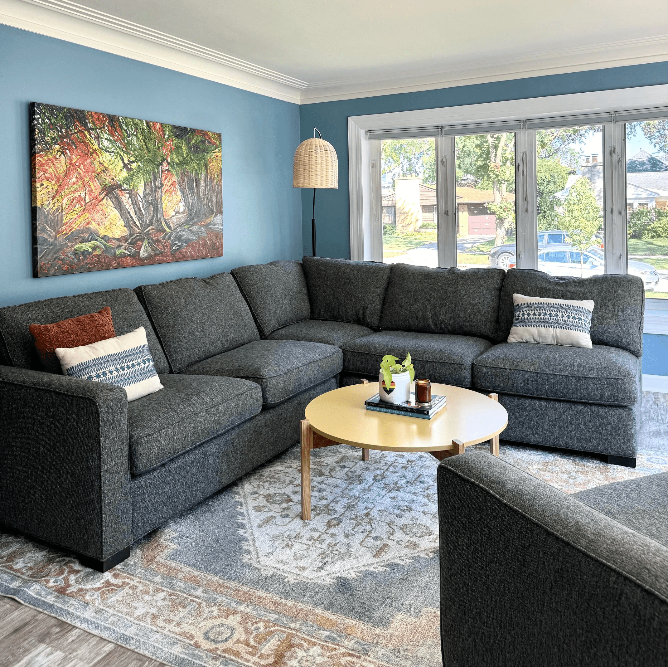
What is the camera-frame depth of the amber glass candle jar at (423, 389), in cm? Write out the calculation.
Edges: (422, 378), (423, 402)
Real size across the view ≈ 10.8 cm
Apparent size = sqrt((423 - 422)^2 + (402 - 378)^2) = 24 px
Focal length ≈ 640 px
Depth = focal length * real size / apparent size = 640 * 10.8 / 24 = 288.0 cm
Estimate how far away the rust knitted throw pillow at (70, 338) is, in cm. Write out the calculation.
Edges: (35, 351), (115, 333)
Real size across the view ≈ 35.7 cm
Apparent size = sqrt((115 - 35)^2 + (351 - 333)^2) = 82 px
Depth = focal length * real size / apparent size = 640 * 35.7 / 82 = 278.6 cm
